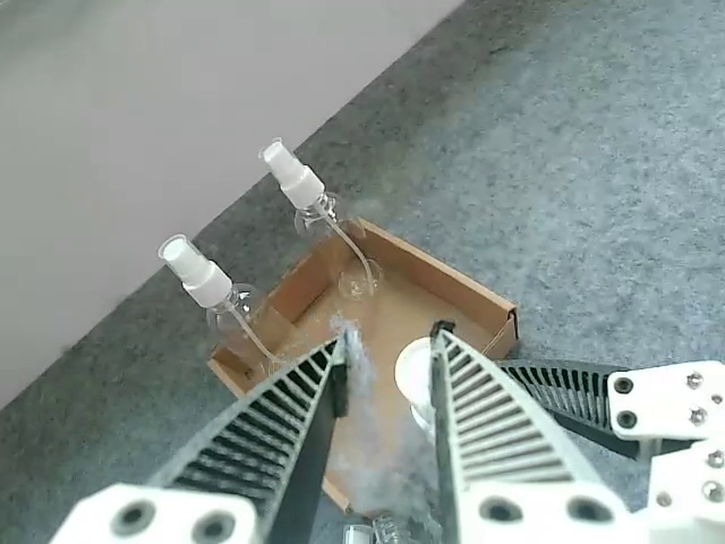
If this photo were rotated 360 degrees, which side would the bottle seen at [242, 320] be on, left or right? Left
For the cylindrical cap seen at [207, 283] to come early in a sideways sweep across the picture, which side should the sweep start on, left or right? Left
